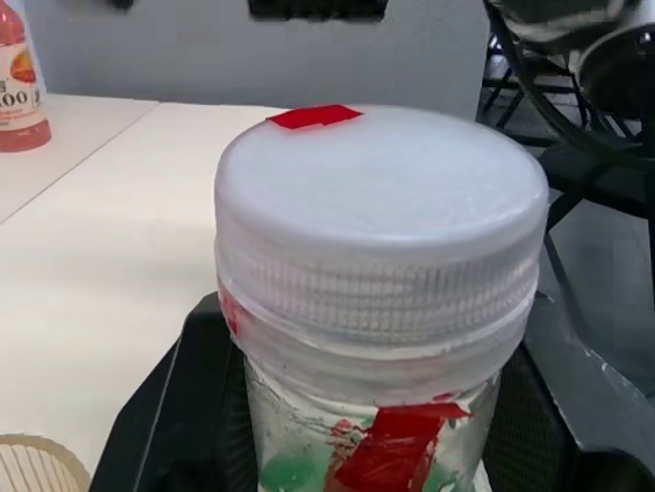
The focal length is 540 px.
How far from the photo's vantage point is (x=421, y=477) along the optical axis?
6.5 cm

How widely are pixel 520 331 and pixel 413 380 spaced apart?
0.015 m

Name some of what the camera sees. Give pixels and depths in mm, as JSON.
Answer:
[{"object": "white cap", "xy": [383, 206], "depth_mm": 55}]

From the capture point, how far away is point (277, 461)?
0.068m

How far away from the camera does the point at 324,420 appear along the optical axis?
0.061m

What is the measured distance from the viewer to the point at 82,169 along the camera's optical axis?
49.8 centimetres

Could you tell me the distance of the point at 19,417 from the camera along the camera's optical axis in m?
0.260

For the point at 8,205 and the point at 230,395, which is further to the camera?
the point at 8,205

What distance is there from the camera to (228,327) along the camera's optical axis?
66mm

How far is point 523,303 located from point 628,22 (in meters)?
0.221

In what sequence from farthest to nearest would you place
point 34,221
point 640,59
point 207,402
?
1. point 34,221
2. point 640,59
3. point 207,402

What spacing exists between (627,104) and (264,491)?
0.807 ft

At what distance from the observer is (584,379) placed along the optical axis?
62mm

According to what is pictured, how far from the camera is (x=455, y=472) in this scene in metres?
0.067

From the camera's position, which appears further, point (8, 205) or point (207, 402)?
point (8, 205)

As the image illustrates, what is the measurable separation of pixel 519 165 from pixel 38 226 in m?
0.427

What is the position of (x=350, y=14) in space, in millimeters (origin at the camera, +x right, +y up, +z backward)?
(5, 53, -121)

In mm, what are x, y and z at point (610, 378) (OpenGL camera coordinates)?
(33, -15, -63)
